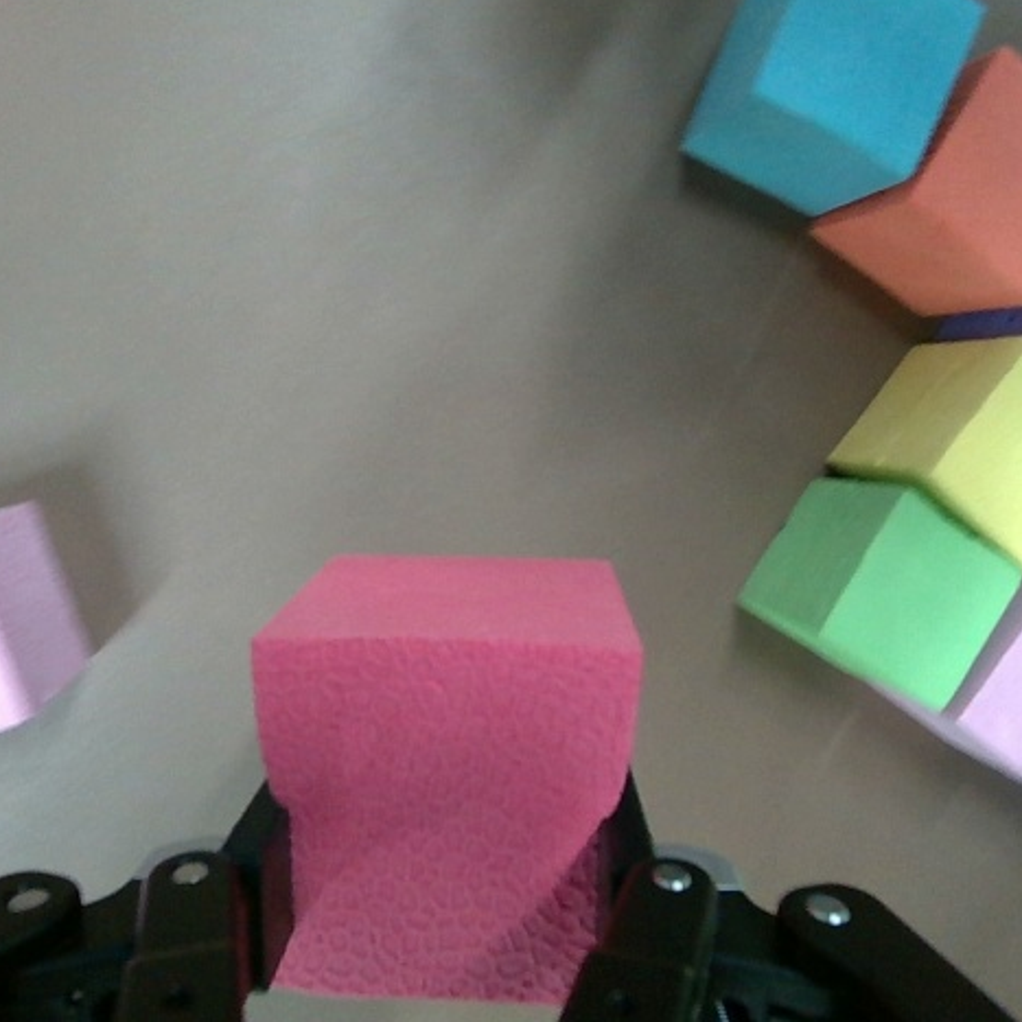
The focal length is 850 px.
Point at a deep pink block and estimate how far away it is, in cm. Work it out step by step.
Position in the image: (447, 699)
Opposite edges: (267, 774), (623, 783)
Size in pixels = sqrt((623 - 267)**2 + (783 - 774)**2) = 356 px
Real size ~ 5.4 cm
Distance = focal length * real size / size in pixels = 850 * 5.4 / 356 = 12.9 cm
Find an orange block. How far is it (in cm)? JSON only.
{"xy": [977, 233], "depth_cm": 27.9}
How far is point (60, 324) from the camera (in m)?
0.286
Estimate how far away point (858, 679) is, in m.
0.361
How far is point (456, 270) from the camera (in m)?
0.308
